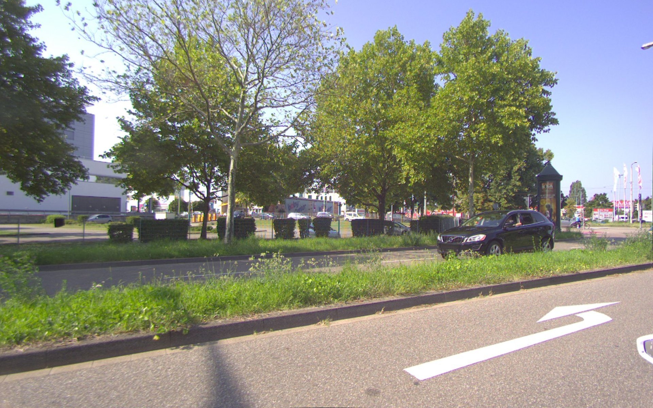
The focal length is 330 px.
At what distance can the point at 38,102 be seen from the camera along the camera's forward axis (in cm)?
1853

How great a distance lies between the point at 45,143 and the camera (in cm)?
2074

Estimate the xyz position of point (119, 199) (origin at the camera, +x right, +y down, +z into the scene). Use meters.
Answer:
(-42.30, -1.34, 67.52)

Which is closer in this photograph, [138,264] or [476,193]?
[138,264]

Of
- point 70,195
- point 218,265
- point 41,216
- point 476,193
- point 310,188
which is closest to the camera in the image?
point 218,265

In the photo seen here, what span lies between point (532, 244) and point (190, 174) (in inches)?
889

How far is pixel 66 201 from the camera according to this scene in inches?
2324

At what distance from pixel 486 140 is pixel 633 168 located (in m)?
72.1

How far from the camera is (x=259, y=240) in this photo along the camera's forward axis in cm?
1517

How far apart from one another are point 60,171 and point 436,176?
83.8 ft

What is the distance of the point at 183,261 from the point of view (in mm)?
10482

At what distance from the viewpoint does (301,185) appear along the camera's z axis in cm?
2737

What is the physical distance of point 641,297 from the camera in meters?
5.79

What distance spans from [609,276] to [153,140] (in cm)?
1960

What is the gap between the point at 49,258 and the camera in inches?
370

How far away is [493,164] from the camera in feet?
72.9

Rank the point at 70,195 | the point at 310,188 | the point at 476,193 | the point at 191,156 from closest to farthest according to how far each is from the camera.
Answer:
the point at 191,156 < the point at 310,188 < the point at 70,195 < the point at 476,193

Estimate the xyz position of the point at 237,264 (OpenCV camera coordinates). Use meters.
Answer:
(-2.65, 1.61, 9.67)

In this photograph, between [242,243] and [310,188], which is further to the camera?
[310,188]

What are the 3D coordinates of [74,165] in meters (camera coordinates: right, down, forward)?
(-14.36, -2.23, 18.90)

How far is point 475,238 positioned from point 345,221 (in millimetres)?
38997

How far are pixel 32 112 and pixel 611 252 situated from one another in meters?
24.0
